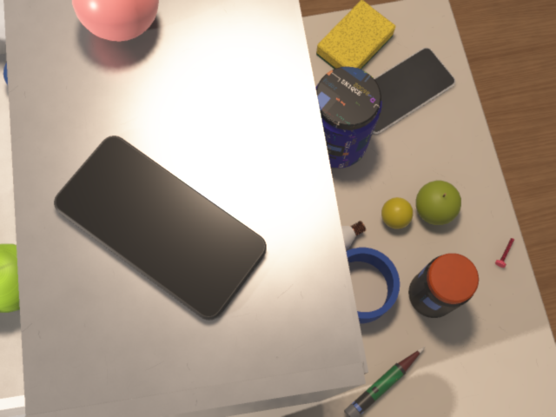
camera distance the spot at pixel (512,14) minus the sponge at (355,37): 0.924 m
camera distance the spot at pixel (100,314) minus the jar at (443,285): -0.321 m
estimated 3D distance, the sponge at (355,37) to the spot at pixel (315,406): 0.518 m
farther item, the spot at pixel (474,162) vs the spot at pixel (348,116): The spot at pixel (474,162)
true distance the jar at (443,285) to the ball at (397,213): 0.140 m
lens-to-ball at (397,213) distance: 0.946 m
